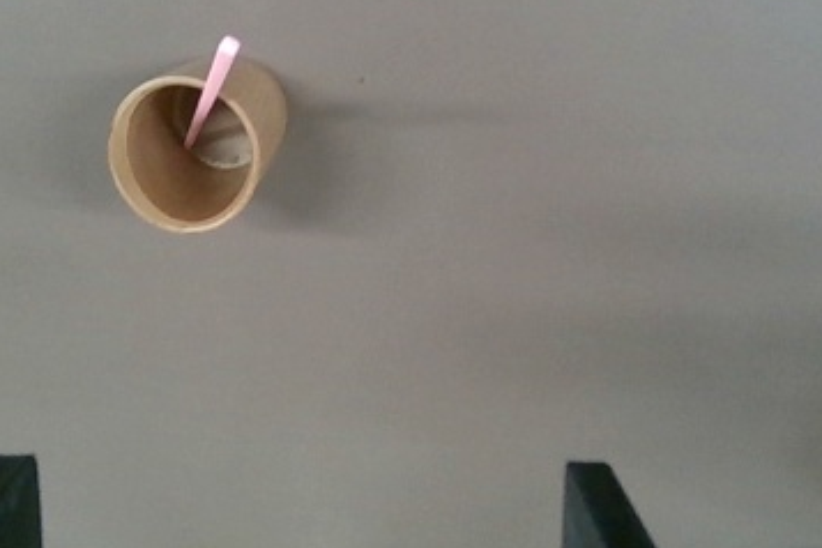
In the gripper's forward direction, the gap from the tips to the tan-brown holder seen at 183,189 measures 35.2 centimetres.
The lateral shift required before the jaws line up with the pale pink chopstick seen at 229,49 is 4.4 centimetres to the left.
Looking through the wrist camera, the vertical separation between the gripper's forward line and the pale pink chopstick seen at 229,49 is 8.0 centimetres up.
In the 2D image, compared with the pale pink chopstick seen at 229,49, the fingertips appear lower.
